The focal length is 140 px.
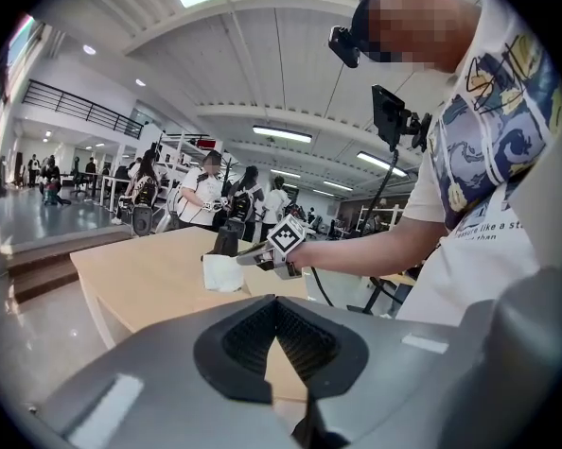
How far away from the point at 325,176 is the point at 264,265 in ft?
17.774

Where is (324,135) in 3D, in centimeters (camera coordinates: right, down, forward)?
(98.3, -196.9, 282.3)

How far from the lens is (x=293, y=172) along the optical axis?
5114 mm

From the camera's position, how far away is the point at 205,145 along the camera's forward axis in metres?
6.203

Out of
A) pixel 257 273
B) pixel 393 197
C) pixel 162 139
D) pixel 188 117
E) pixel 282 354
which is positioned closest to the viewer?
pixel 282 354

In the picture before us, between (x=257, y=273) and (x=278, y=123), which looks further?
(x=278, y=123)

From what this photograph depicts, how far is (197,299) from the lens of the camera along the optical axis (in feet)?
1.015

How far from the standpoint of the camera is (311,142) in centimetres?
328.9

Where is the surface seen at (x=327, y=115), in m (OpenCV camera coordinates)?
(0.841, -1.926, 2.131)

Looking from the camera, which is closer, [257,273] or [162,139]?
[257,273]

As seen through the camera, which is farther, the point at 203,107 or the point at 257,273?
the point at 203,107

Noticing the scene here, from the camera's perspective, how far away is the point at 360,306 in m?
1.830

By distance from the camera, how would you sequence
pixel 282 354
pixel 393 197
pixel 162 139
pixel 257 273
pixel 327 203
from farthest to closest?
pixel 327 203, pixel 393 197, pixel 162 139, pixel 257 273, pixel 282 354

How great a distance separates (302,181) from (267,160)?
1511 millimetres

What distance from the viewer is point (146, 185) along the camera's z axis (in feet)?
4.956

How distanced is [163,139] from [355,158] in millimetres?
4399

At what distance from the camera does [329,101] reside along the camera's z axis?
5.788 ft

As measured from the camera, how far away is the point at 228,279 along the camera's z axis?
1.253 ft

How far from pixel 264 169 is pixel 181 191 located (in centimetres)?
433.1

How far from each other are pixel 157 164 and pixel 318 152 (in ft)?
12.776

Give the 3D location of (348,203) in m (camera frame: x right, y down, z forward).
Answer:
(2.576, -0.800, 5.164)

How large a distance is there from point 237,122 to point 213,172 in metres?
2.427

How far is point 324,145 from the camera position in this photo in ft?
10.675
